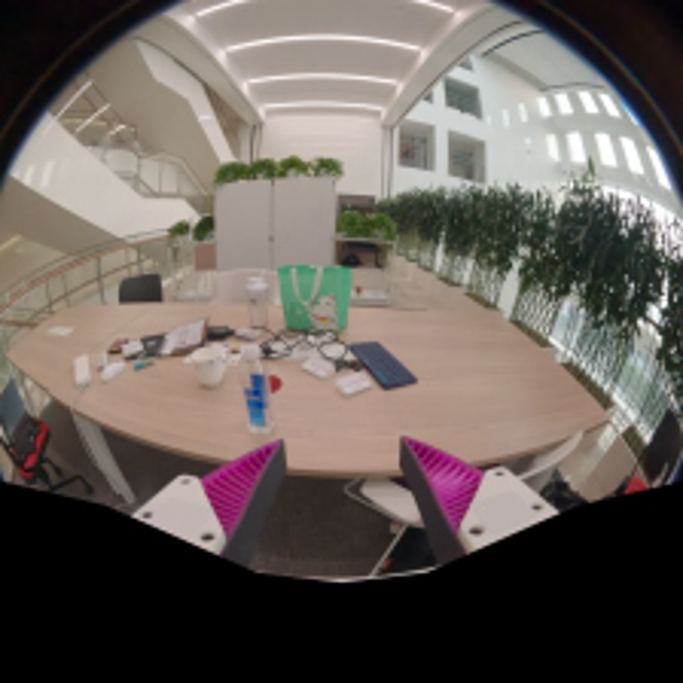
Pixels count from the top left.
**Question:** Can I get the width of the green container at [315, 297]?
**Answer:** 0.267 m

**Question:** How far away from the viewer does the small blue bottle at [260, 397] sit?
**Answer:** 0.524 m

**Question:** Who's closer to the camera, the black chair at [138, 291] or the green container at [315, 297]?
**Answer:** the green container

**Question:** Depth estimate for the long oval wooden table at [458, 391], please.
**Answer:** 0.749 m

